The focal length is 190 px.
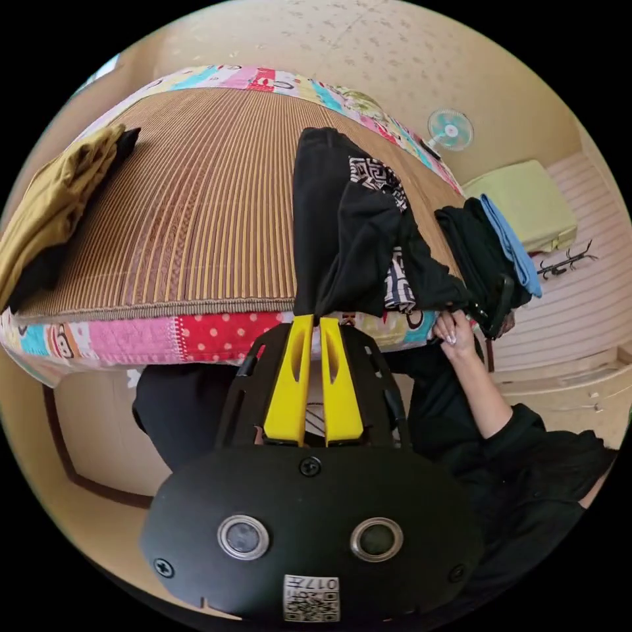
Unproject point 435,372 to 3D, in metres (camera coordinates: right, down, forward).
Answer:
(0.378, 0.161, 0.517)

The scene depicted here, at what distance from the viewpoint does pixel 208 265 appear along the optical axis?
0.188 m

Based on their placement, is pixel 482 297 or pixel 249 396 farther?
pixel 482 297

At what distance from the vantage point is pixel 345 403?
0.071m

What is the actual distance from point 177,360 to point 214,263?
0.393 feet

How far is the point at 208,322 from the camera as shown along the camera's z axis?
180 mm

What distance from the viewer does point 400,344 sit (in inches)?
13.76

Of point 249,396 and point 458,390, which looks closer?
point 249,396

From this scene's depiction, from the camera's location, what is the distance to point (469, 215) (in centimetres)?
43.9

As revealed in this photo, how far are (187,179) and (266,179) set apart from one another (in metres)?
0.130

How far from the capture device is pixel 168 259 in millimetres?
168

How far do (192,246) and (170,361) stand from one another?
139 mm

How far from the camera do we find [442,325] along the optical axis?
34.0 cm

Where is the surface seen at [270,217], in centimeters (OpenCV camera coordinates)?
(-6.8, -14.9, 23.5)

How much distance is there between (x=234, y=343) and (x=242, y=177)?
0.863 ft

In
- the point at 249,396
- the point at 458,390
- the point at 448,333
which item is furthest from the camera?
the point at 458,390

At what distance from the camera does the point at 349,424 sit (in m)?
0.064

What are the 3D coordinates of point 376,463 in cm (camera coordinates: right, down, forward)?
(1.8, 4.3, 4.6)

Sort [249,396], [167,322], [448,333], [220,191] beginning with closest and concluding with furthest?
[249,396], [167,322], [220,191], [448,333]

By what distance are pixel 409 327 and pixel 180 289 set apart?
0.365 meters

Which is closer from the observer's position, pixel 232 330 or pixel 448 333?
pixel 232 330

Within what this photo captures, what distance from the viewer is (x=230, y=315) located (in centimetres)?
19.0

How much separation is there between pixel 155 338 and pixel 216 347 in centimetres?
7.3
